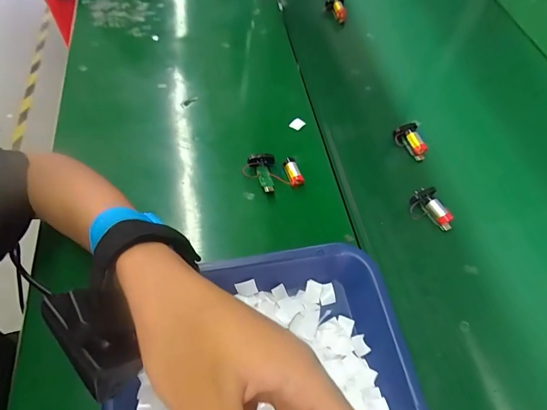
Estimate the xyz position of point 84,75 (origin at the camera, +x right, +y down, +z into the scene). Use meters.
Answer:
(-0.272, -0.186, 0.492)

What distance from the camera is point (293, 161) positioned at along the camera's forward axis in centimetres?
41.8

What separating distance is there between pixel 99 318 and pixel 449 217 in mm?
357

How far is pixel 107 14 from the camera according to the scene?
0.563 meters

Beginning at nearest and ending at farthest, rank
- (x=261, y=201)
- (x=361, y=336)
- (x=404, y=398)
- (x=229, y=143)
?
(x=404, y=398) → (x=361, y=336) → (x=261, y=201) → (x=229, y=143)

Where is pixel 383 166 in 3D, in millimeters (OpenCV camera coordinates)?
(145, -50, 449)

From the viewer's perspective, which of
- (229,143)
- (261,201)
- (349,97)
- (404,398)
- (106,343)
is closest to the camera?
(106,343)

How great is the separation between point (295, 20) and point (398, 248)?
445 millimetres

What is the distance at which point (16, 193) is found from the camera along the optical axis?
1.038ft

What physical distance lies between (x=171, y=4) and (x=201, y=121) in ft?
0.864

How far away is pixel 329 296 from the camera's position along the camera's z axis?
0.350 meters

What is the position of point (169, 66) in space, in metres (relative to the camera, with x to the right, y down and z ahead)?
(-0.156, -0.208, 0.512)

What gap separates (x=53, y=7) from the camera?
1064 millimetres

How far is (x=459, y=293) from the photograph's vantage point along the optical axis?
14.16 inches

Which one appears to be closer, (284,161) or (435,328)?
(435,328)

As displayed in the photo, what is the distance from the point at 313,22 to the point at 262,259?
46.8 cm

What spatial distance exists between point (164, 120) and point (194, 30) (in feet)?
0.587

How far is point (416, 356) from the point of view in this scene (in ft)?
1.060

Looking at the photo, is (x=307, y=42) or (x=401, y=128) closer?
(x=401, y=128)

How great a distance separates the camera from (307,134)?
18.30 inches

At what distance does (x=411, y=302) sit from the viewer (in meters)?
0.346

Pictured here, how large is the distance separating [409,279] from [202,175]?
0.863 ft
